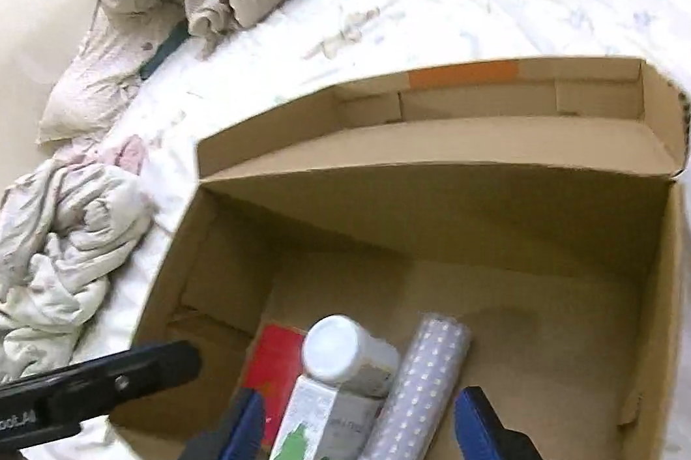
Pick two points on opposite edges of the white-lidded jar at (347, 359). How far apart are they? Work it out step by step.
True size ≈ 3.3 cm
Edges: (337, 387), (361, 326)
Apparent size = √((361 - 337)² + (387 - 326)²) = 66 px
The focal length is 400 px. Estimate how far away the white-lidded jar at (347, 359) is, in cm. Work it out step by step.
Distance from the camera = focal length × true size / apparent size = 400 × 3.3 / 66 = 20.0 cm
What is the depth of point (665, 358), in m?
0.096
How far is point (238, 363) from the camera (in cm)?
30.6
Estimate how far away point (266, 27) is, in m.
0.712
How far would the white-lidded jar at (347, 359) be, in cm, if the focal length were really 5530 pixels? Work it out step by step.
Distance from the camera = focal length × true size / apparent size = 5530 × 3.3 / 66 = 276.5 cm
